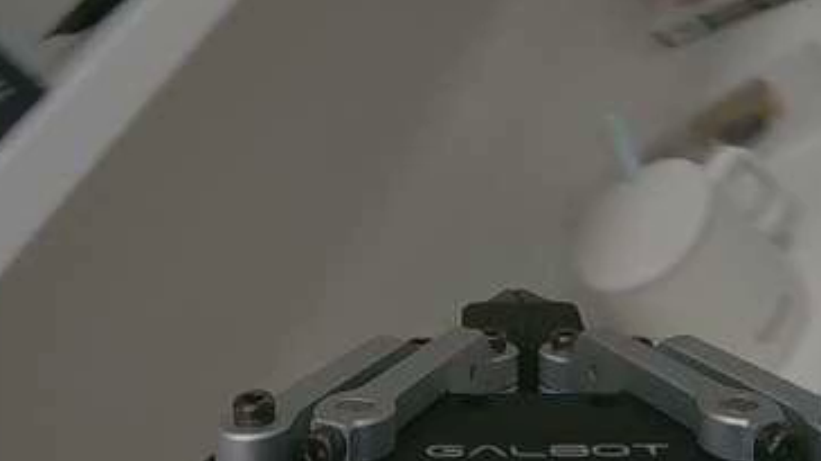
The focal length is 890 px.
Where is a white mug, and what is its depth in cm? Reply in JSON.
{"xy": [682, 252], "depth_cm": 40.8}
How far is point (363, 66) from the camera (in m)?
0.579
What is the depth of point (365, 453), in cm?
12.8
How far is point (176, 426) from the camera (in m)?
0.452
